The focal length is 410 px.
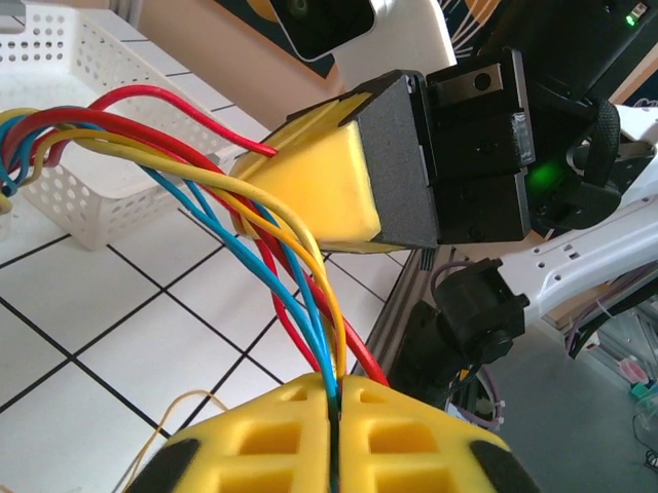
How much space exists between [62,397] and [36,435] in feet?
0.091

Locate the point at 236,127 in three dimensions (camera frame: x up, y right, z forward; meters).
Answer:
(0.198, -0.147, 0.664)

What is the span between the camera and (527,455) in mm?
477

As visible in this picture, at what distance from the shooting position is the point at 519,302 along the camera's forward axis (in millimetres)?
378

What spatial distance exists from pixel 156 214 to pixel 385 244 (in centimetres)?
36.7

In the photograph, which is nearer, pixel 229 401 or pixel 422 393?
pixel 229 401

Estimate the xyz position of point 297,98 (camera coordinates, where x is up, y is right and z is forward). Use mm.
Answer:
(273, -53, 734)

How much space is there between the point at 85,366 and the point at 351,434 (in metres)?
0.315

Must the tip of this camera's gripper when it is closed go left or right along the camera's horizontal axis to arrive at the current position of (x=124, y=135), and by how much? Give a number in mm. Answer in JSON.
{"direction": "left", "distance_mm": 47}

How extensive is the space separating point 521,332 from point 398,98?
33.5 centimetres

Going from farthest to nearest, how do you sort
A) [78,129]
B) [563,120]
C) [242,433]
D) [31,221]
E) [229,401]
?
1. [31,221]
2. [229,401]
3. [563,120]
4. [78,129]
5. [242,433]

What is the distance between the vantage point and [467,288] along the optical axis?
0.408 meters

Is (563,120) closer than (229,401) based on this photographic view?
Yes

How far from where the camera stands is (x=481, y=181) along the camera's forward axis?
0.147m

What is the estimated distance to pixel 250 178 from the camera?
0.375ft

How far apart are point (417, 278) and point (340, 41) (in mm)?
488

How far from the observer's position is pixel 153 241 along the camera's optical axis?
42.4cm

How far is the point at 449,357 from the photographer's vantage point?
0.436 metres

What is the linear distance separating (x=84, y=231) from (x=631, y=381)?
872mm

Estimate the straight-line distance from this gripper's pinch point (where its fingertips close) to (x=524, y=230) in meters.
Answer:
0.094

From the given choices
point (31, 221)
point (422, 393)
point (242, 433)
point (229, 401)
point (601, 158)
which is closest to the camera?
point (242, 433)

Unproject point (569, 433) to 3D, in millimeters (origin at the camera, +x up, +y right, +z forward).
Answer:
(-248, 324, 539)

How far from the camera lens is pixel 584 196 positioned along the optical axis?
23.3cm

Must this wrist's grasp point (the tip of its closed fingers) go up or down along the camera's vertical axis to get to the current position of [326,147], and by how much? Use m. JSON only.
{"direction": "up", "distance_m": 0.062}

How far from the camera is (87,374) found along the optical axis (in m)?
0.307

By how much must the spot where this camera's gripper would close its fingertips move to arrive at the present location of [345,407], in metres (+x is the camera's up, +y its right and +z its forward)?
(0.005, 0.002, -0.018)

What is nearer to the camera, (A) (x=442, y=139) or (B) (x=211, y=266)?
(A) (x=442, y=139)
